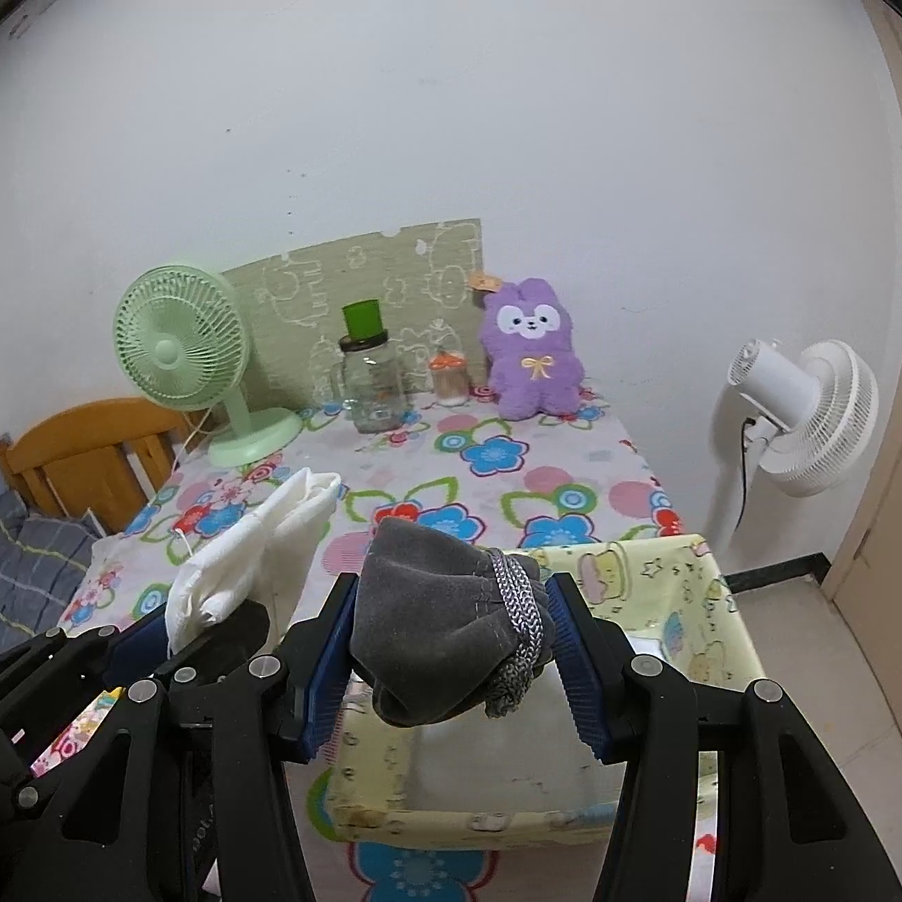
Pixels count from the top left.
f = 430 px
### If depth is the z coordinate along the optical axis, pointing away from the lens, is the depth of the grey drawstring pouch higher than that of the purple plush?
No.

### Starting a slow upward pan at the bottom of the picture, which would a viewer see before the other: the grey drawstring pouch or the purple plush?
The grey drawstring pouch.

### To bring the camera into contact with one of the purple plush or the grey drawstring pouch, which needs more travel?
The purple plush.

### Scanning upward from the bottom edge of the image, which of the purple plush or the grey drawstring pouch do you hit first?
The grey drawstring pouch.

